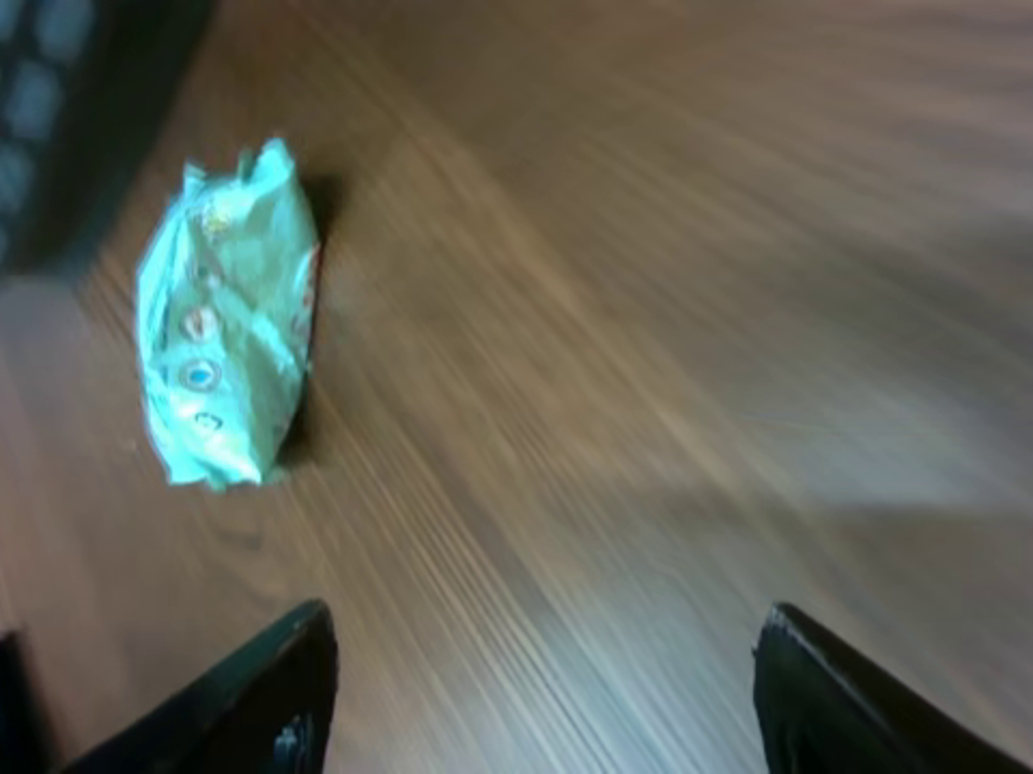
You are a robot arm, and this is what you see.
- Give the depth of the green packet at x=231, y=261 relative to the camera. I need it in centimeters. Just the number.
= 23.3
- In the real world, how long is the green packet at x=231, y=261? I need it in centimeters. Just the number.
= 10.5
